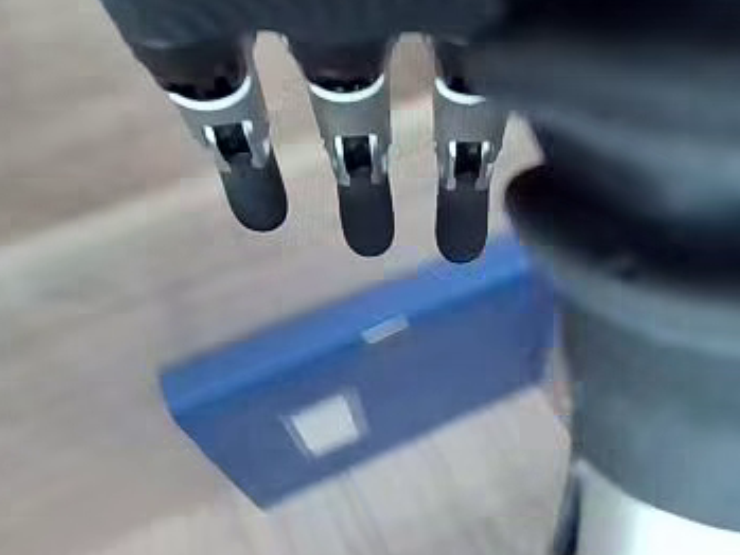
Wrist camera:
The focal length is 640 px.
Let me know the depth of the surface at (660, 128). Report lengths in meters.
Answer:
about 0.085 meters
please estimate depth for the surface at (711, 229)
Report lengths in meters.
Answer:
about 0.093 meters
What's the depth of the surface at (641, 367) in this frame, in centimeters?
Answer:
about 10.9 centimeters
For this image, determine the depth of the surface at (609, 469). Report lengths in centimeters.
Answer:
about 12.8 centimeters
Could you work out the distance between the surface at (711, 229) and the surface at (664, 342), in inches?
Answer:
about 0.8 inches
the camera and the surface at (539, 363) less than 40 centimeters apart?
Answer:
nope
